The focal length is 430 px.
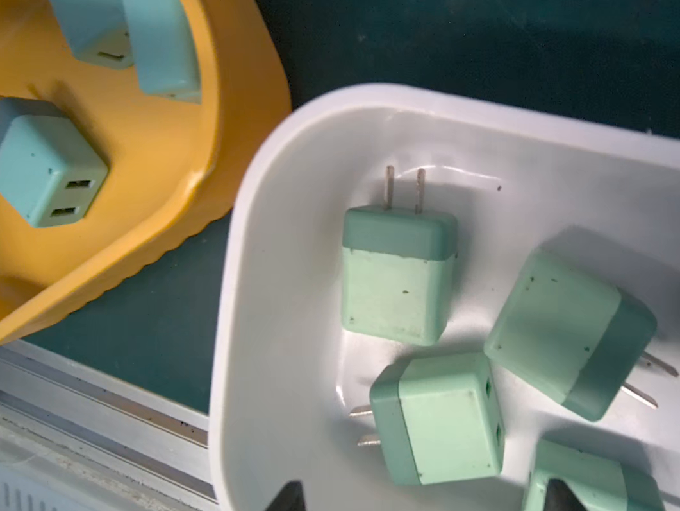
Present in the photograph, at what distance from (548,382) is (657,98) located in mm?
102

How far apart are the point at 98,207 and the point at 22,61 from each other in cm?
8.2

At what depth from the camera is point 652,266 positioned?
0.143m

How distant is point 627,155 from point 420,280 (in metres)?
0.081

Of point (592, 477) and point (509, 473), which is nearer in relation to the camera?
point (592, 477)

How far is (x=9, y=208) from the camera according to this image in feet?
0.935

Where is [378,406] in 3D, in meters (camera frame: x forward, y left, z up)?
(0.171, -0.016, -0.056)

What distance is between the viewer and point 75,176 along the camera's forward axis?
0.235 m

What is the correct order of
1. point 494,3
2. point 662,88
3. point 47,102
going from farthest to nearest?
point 47,102
point 494,3
point 662,88

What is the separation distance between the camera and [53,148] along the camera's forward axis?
23.1 cm

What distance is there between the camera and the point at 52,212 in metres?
0.242

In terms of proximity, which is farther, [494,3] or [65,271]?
[65,271]

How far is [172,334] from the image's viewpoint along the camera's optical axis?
0.817 feet

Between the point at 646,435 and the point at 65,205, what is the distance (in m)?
0.286

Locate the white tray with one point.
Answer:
(665, 138)

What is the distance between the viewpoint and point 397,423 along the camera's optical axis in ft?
0.552

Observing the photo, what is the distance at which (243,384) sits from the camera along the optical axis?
16.2 cm

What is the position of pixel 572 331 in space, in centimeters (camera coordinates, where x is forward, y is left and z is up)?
(13.4, -7.9, -2.4)
